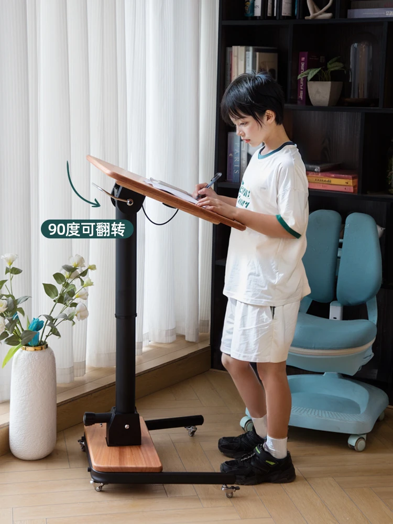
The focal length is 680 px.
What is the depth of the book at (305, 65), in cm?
276.0
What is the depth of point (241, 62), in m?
2.832
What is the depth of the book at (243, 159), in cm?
292.8
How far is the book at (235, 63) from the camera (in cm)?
285.0
